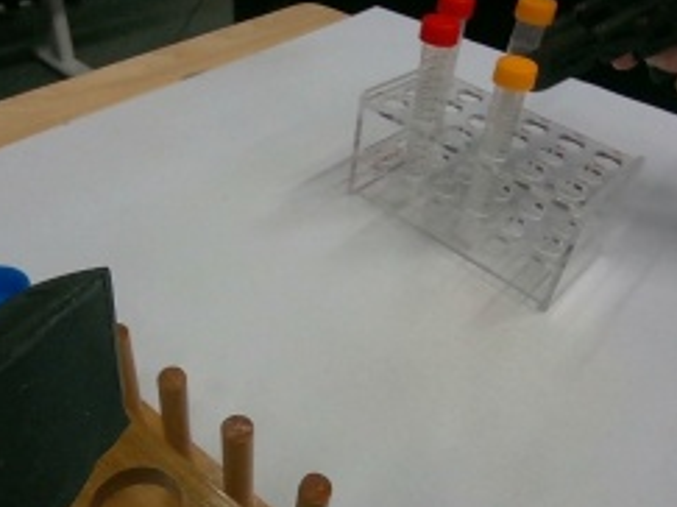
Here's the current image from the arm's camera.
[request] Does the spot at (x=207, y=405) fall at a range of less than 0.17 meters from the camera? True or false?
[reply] false
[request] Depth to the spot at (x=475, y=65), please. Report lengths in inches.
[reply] 23.6 inches
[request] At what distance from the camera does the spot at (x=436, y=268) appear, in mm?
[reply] 365 millimeters
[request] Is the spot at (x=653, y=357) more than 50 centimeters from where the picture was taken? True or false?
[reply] false
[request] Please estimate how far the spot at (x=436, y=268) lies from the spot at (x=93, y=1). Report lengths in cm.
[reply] 230.7 centimeters
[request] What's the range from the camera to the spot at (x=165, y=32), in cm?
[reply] 208.5 centimeters
